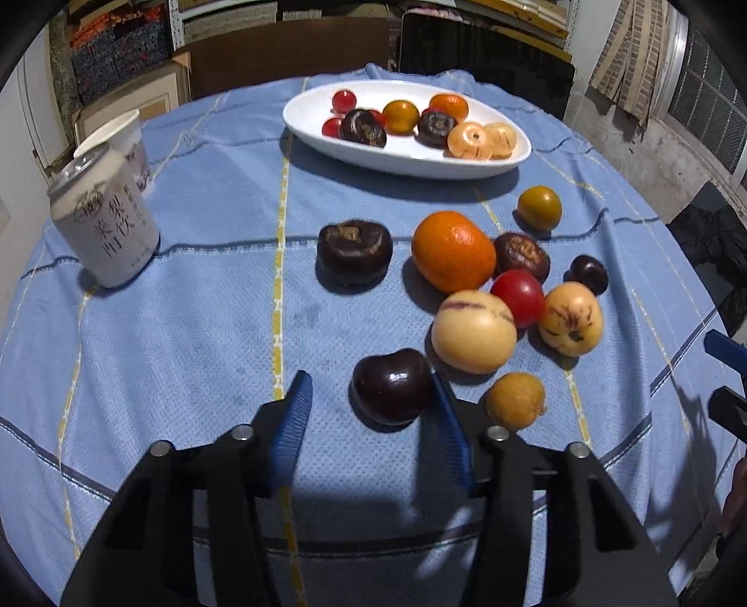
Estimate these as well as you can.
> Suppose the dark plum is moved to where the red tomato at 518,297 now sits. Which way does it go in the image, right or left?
right
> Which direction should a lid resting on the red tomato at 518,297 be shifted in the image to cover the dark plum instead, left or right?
left
